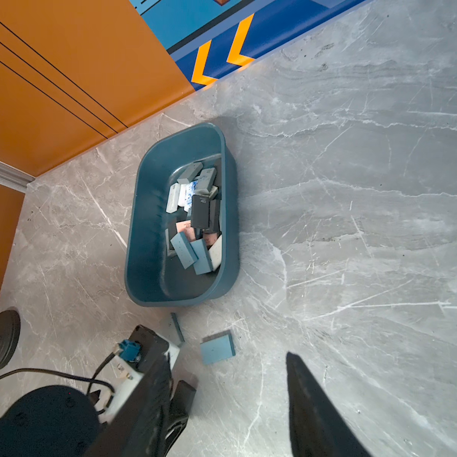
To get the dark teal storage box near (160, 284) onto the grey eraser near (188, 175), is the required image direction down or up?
up
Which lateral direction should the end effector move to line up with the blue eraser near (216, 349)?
left
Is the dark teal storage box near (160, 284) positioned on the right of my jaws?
no
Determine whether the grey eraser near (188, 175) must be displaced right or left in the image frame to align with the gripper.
right
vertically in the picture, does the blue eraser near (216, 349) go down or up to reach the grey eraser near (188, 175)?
up
